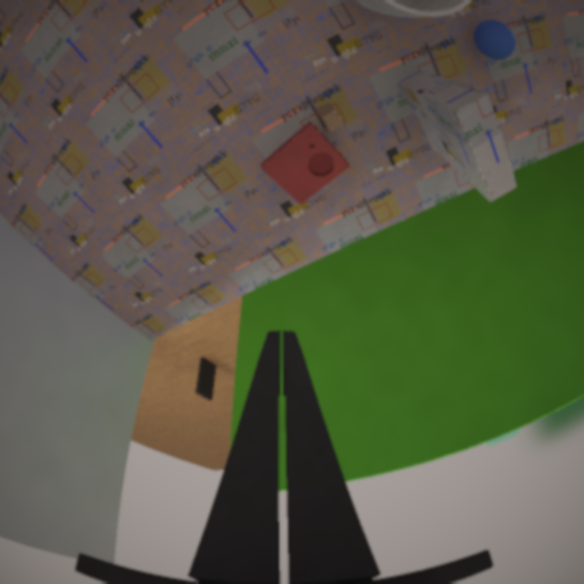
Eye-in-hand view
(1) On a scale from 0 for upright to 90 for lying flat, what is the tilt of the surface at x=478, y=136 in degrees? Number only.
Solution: 89
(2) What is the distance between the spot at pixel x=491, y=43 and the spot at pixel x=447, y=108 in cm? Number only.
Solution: 16
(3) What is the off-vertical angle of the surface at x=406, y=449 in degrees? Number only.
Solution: 0
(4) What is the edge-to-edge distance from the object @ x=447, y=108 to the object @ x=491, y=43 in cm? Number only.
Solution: 9
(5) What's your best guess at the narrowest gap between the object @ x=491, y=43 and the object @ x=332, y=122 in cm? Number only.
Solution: 22
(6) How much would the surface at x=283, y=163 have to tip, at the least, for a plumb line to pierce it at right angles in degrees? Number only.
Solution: 1
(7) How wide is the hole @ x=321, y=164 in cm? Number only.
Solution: 4
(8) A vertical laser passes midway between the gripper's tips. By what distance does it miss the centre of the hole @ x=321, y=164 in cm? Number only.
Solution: 7
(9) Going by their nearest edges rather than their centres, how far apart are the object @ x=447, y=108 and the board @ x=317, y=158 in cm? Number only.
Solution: 12
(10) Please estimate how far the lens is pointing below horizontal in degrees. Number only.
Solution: 45
